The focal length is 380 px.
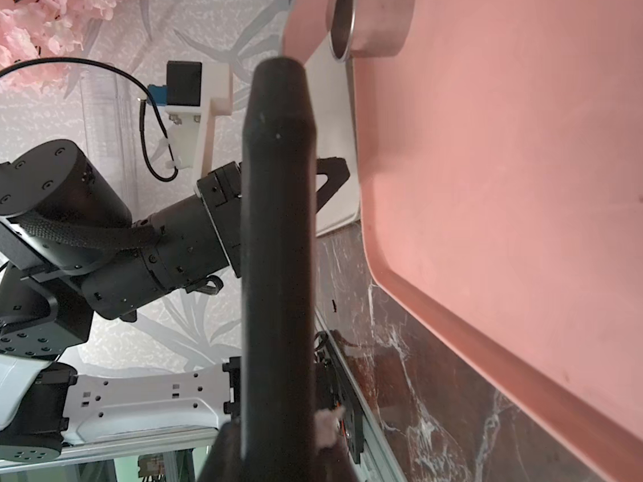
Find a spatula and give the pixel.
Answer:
(275, 257)

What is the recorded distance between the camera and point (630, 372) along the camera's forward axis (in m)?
0.126

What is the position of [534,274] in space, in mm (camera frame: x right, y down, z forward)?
(79, 11, 158)

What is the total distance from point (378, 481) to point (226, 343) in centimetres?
50.7

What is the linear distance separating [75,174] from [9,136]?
0.666 metres

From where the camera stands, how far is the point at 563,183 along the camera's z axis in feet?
0.457

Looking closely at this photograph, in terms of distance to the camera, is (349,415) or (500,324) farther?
(349,415)

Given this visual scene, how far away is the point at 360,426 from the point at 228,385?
6.51 inches

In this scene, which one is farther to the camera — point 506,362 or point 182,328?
point 182,328

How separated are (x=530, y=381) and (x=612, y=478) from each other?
0.140 ft

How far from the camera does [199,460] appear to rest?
88.72 inches

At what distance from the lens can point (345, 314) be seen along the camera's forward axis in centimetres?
47.9

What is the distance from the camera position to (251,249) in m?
0.083

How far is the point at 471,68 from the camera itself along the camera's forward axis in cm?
17.8

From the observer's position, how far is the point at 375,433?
402mm

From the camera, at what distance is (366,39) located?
236 millimetres

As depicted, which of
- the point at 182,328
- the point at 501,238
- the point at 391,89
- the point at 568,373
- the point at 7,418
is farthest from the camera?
the point at 182,328

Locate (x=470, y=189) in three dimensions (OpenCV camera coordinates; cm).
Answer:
(6.9, -2.3, 19.1)
